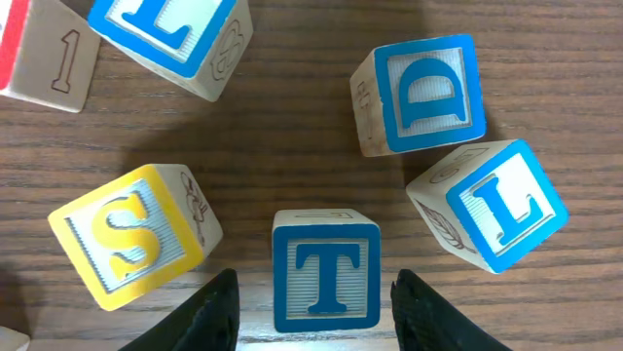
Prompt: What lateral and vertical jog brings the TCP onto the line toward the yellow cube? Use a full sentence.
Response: Centering the claw on the yellow cube means moving it 4.5 cm to the left and 2.3 cm up.

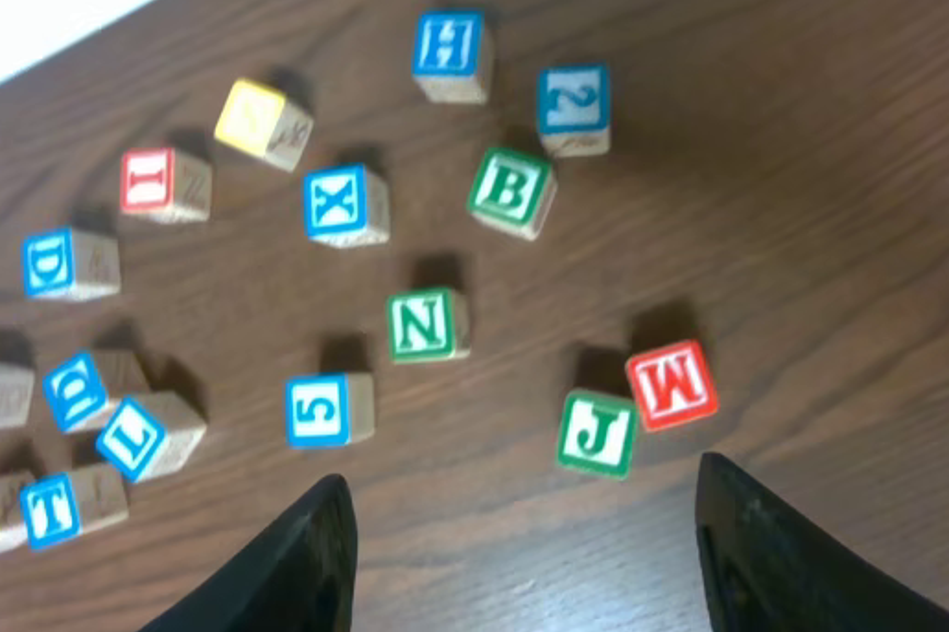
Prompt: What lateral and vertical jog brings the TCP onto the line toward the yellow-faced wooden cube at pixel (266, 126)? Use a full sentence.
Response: Centering the claw on the yellow-faced wooden cube at pixel (266, 126) means moving it 11.9 cm to the left and 2.8 cm up.

